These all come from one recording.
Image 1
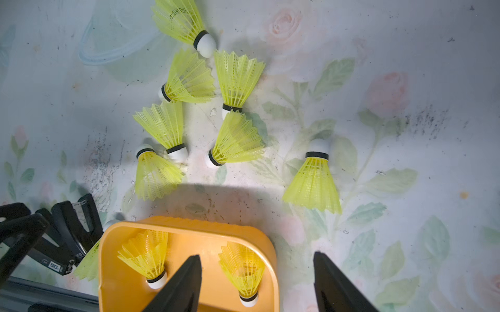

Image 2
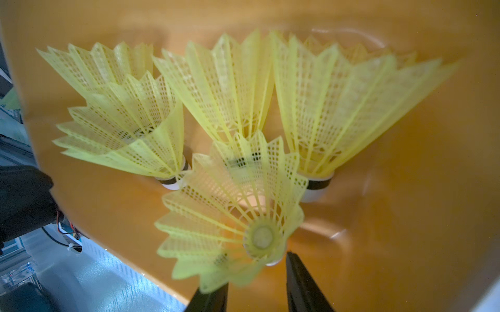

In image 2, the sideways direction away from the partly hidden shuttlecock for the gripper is right.
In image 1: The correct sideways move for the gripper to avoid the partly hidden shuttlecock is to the right.
